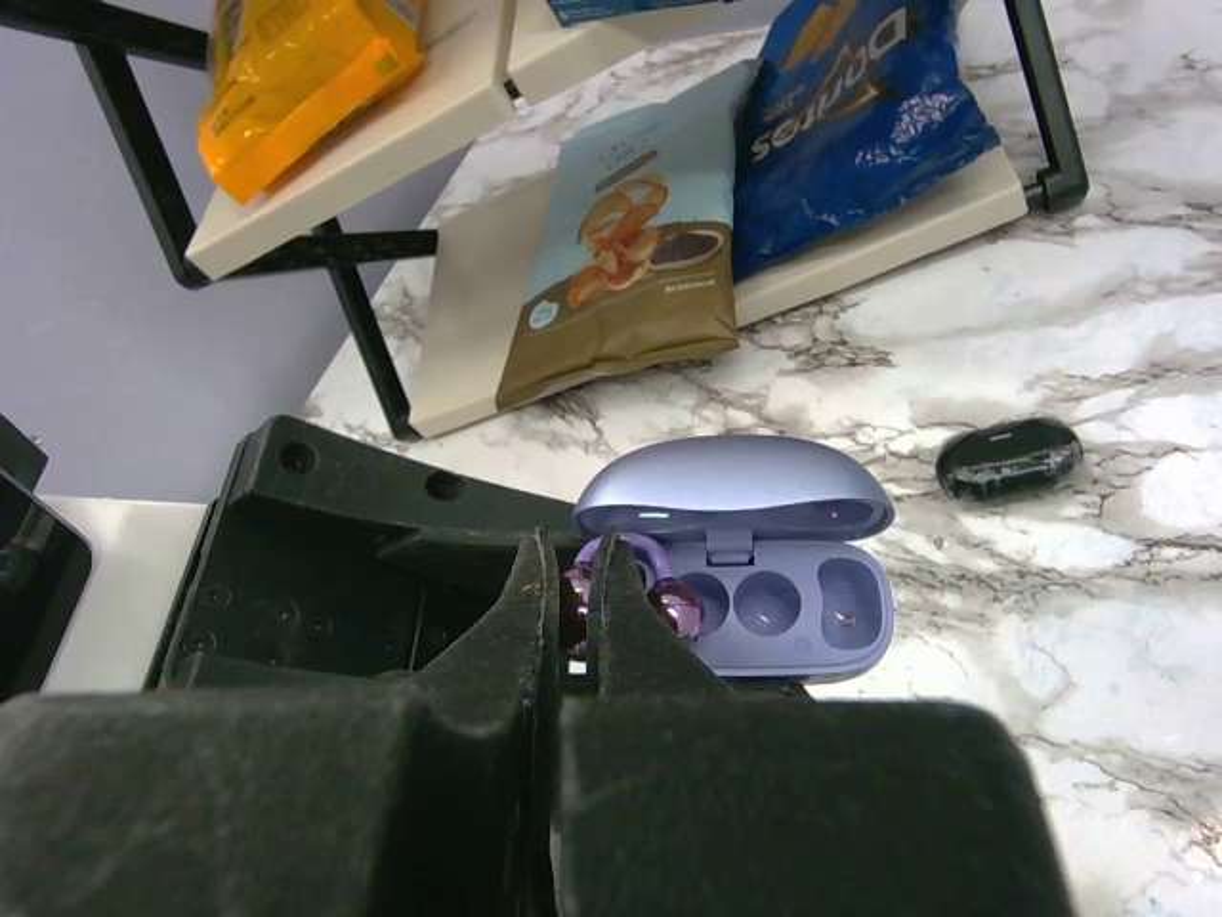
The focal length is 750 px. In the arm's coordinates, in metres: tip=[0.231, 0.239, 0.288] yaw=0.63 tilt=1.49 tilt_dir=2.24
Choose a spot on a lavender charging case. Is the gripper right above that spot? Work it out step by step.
Lavender charging case: at (757, 516)
Spot straight below the gripper: (879, 795)
Gap right in the picture: about 0.034 m, ignoring height (the point only appears left of the landing spot because of the viewpoint)
Gap up in the picture: about 0.004 m
Picture right, in the arm's axes = (cos(yaw), sin(yaw)) = (cos(0.63), sin(0.63)) = (0.808, 0.589)
Picture up, in the arm's axes = (-sin(yaw), cos(yaw)) = (-0.589, 0.808)
Move = gap right * picture right + gap up * picture up = 0.034 * (0.808, 0.589) + 0.004 * (-0.589, 0.808) = (0.025, 0.023) m
New position = tip + move = (0.231, 0.239) + (0.025, 0.023) = (0.256, 0.262) m
Length of the move = sqrt(0.025^2 + 0.023^2) = 0.034 m
Lined up (within 0.02 m)? 0.034 >= 0.02, so no
